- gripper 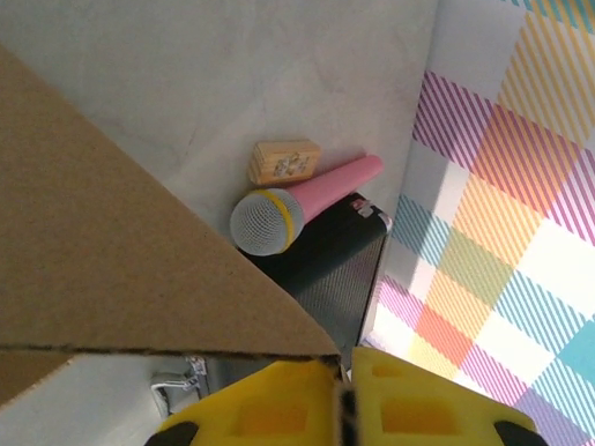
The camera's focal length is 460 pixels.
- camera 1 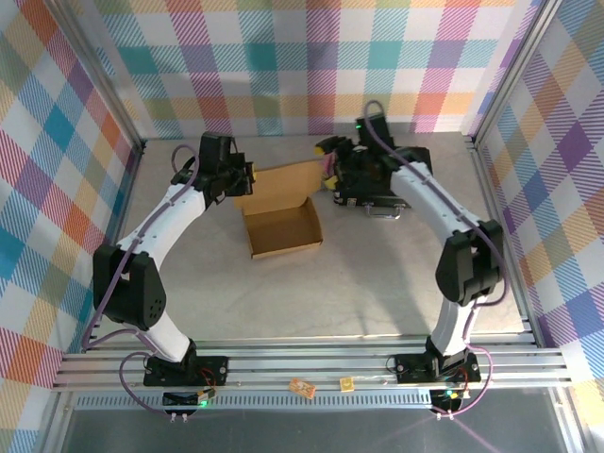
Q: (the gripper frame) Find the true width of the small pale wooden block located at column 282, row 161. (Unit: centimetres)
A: 3.5 cm
